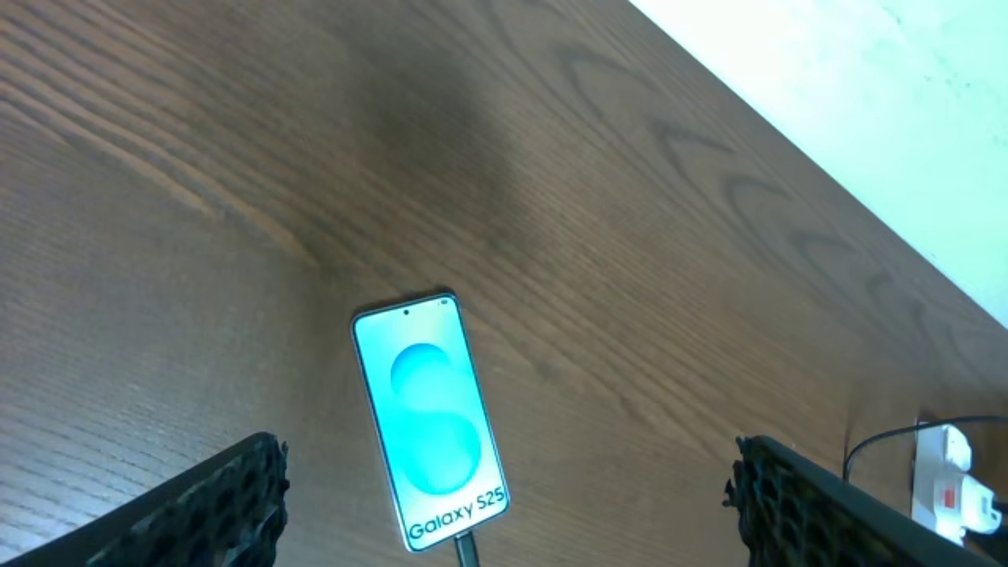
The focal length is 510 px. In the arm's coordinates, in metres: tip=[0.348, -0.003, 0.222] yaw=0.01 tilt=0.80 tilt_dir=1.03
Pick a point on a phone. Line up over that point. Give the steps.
Phone: pixel (432, 422)
Where the gripper would land: (316, 413)
Error right in the picture ≈ 0.067 m
Error up in the picture ≈ -0.006 m
Picture right, in the arm's axes = (cos(yaw), sin(yaw)) = (cos(0.01), sin(0.01)) = (1.000, 0.010)
Picture up, in the arm's axes = (-sin(yaw), cos(yaw)) = (-0.010, 1.000)
Move = error right × picture right + error up × picture up = 0.067 × (1.000, 0.010) + (-0.006) × (-0.010, 1.000) = (0.067, -0.005) m
Target = tip + move = (0.348, -0.003) + (0.067, -0.005) = (0.415, -0.008) m
Length of the move = √(0.067² + (-0.005)²) = 0.067 m
Lined up before moving (within 0.02 m)? 0.067 ≥ 0.02, so no
